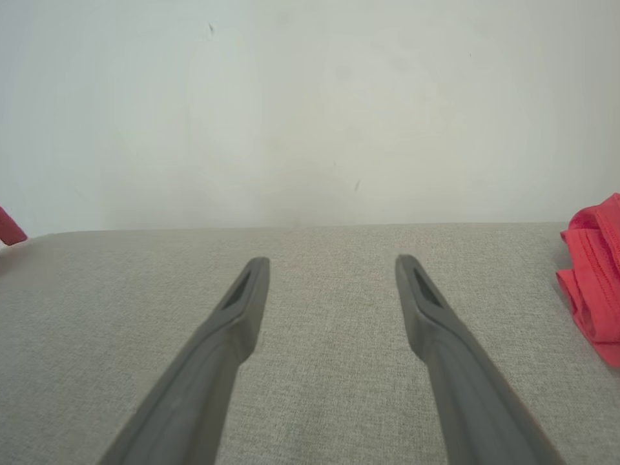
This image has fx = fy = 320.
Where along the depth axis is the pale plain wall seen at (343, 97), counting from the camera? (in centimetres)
46.2 cm
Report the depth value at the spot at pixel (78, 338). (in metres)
0.244 m
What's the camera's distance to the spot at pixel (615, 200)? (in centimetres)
21.6 cm
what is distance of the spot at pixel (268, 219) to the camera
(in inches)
23.0 in
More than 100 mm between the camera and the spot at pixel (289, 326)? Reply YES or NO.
YES
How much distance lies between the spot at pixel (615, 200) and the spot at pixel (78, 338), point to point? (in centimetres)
42.1 cm
